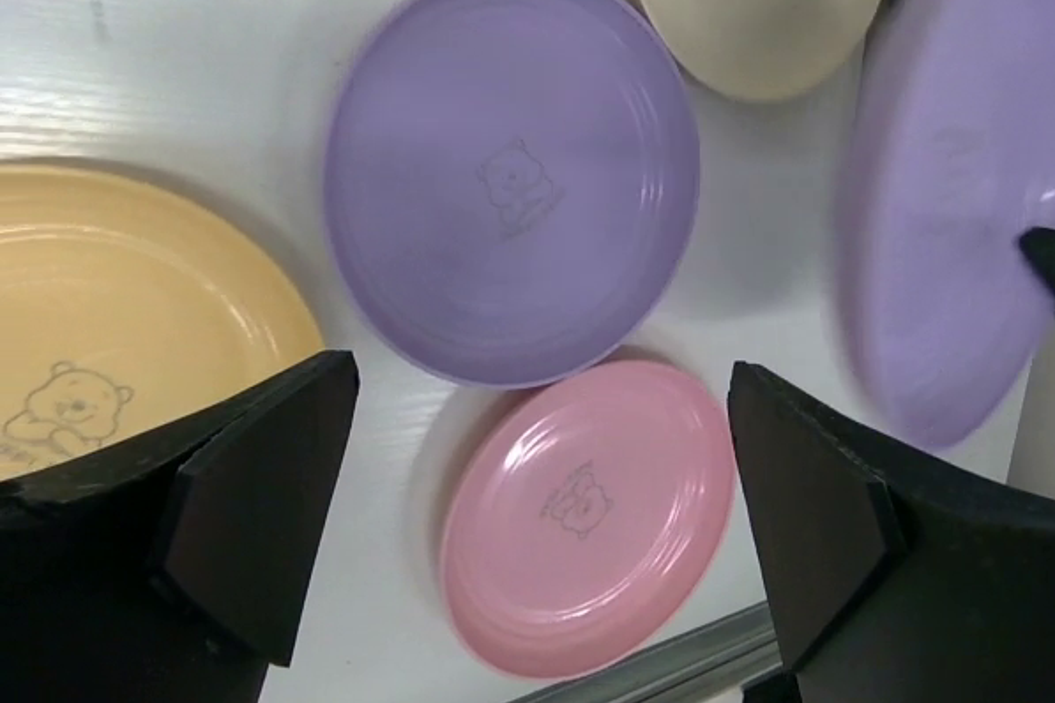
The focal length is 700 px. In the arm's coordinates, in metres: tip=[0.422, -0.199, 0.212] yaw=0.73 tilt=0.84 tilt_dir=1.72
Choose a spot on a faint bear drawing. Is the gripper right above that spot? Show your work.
Faint bear drawing: at (68, 415)
Going straight down, the gripper lands at: (336, 256)
Gap right in the image: about -0.106 m
Gap up in the image: about -0.057 m
Image right, in the arm's axes = (cos(yaw), sin(yaw)) = (cos(0.73), sin(0.73)) = (0.745, 0.667)
Image up, in the arm's axes = (-sin(yaw), cos(yaw)) = (-0.667, 0.745)
Move = gap right * image right + gap up * image up = -0.106 * (0.745, 0.667) + (-0.057) * (-0.667, 0.745) = (-0.041, -0.113) m
Goal = tip + move = (0.422, -0.199) + (-0.041, -0.113) = (0.381, -0.312) m
Distance to move = sqrt((-0.041)^2 + (-0.113)^2) = 0.120 m
Lined up (within 0.02 m)? 0.120 >= 0.02, so no
